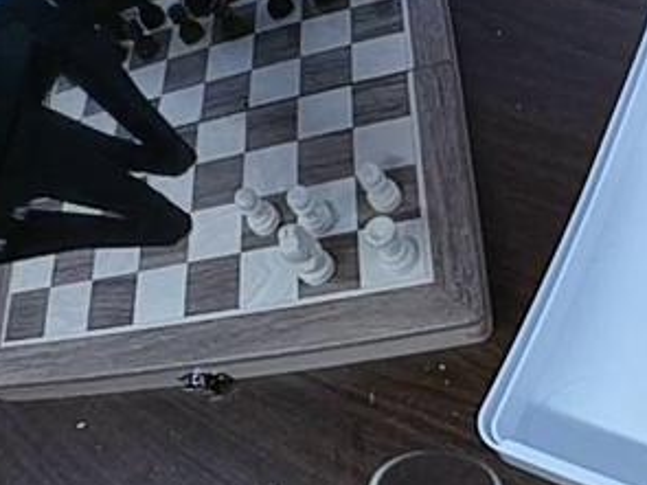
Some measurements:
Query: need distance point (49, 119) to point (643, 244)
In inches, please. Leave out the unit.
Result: 10.0
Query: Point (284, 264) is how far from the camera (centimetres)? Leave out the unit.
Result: 35.7
